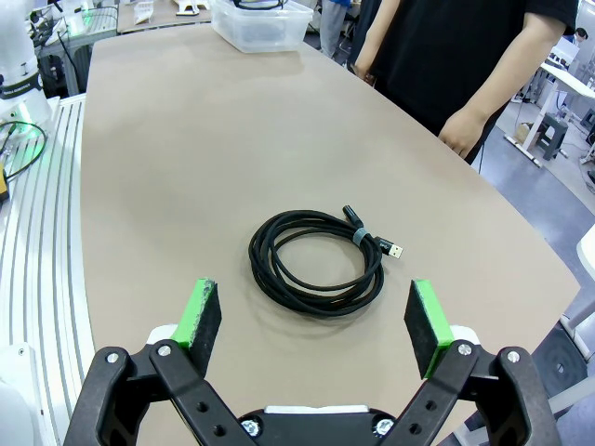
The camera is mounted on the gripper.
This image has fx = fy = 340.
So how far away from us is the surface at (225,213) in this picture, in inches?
14.9 in
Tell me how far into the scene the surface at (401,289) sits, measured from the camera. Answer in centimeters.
33.9 cm
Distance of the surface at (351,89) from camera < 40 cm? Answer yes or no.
No
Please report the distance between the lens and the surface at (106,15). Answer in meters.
1.584 m
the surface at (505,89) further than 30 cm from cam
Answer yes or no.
Yes
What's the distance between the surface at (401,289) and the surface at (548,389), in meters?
0.858 m
